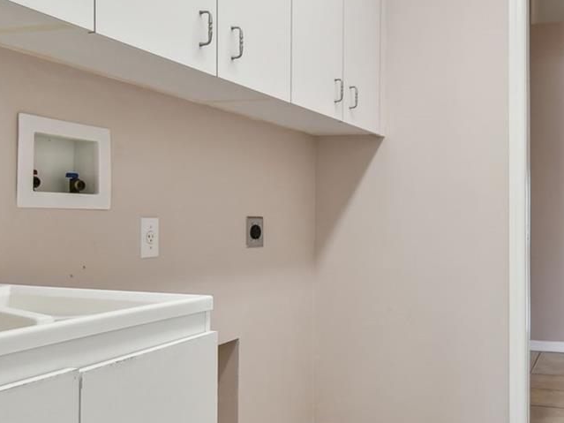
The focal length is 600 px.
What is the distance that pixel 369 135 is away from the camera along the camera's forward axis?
2.71 meters

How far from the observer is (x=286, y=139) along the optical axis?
104 inches

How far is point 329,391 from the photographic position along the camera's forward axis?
283 centimetres

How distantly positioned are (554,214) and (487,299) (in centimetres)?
225

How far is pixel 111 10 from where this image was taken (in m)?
1.35

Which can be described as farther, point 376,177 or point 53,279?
point 376,177

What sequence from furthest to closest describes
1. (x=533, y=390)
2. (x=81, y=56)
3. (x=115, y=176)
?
(x=533, y=390)
(x=115, y=176)
(x=81, y=56)

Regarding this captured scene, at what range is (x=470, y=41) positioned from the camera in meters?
2.51

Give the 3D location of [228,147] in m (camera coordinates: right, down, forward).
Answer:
(-0.17, -0.23, 2.31)

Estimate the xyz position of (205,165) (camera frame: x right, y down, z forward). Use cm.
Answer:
(-24, -16, 220)

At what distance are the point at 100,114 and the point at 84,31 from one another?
514mm

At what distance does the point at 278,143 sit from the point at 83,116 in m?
0.97

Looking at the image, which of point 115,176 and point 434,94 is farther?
point 434,94

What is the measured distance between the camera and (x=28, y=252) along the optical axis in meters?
1.64

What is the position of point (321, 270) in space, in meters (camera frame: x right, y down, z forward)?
(0.21, 0.28, 2.85)

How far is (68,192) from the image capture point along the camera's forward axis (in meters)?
1.76

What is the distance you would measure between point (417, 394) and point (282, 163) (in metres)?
1.17

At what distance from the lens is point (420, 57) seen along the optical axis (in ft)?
8.60

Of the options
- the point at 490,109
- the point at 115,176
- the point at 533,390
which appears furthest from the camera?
the point at 533,390

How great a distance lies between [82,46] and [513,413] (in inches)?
81.8

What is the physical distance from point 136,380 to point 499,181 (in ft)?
5.94

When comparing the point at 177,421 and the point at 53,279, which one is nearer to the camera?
the point at 177,421

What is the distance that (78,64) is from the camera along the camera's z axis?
169 centimetres
